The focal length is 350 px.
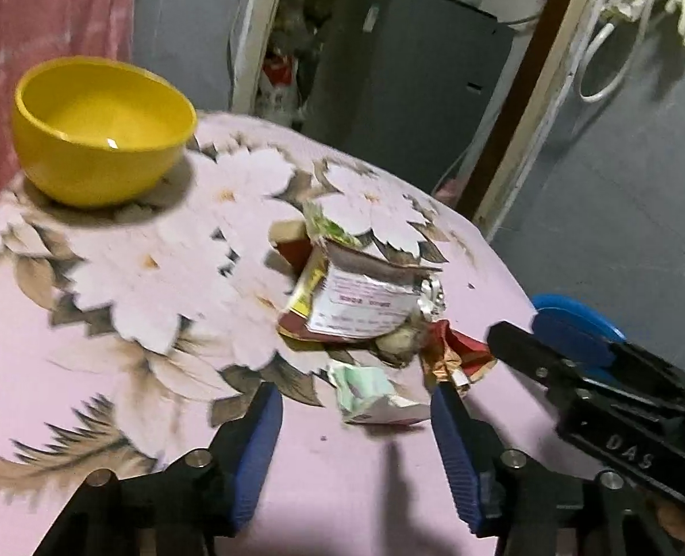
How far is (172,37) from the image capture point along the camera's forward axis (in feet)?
1.491

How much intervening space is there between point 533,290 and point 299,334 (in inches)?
37.42

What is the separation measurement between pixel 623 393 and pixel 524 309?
19.6 centimetres

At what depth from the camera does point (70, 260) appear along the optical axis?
0.149 meters

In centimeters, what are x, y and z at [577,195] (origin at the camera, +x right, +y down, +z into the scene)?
(62.3, -23.2, 77.3)

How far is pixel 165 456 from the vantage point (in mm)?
107

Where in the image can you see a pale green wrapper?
(372, 399)

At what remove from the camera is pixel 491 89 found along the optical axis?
1053 millimetres

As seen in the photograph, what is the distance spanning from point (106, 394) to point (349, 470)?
0.347 ft

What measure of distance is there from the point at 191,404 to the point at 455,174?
1.272m

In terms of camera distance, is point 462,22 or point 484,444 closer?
point 484,444

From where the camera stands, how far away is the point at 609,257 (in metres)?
0.686

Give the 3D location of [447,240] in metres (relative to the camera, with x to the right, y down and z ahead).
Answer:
(0.094, -0.035, 0.308)

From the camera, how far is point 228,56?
0.517m

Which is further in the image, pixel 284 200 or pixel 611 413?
pixel 284 200

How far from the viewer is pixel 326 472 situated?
12.7cm

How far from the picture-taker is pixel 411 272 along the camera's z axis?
0.607 feet

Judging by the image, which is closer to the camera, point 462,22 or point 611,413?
point 611,413
